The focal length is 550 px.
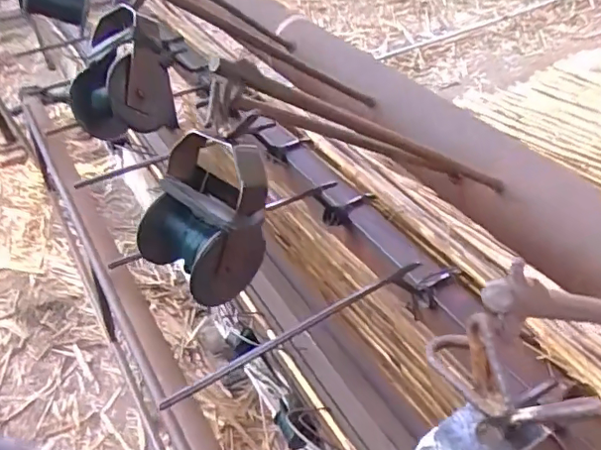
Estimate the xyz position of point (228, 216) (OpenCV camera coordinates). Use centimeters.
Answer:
(-3.1, -0.4, 24.0)

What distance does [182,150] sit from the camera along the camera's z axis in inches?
10.35

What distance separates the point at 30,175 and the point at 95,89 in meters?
2.354

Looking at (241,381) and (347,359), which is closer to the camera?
(347,359)

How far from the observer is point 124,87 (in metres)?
0.328

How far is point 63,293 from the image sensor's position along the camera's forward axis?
190.9cm

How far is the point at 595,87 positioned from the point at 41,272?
8.143 feet

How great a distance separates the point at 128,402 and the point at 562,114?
207.4cm

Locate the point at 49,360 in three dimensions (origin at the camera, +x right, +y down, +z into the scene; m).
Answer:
(-0.782, 0.421, 1.718)

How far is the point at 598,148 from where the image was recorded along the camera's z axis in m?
2.115

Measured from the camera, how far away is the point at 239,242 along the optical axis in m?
0.247

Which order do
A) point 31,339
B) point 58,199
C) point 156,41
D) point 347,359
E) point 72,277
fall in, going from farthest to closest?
point 58,199
point 72,277
point 31,339
point 347,359
point 156,41

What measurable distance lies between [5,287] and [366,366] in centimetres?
140.4

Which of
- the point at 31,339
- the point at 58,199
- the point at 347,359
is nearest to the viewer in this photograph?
the point at 347,359

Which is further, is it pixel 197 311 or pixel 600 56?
pixel 600 56

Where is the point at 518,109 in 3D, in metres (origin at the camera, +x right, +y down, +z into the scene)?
(0.955, -0.507, 2.423)

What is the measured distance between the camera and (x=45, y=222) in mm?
2208

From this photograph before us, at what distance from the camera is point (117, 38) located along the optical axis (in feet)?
1.097

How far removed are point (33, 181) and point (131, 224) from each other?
20.12 inches

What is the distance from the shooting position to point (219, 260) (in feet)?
0.833

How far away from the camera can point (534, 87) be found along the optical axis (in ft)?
8.609

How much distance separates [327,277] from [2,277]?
55.61 inches

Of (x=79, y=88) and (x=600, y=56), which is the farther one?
(x=600, y=56)
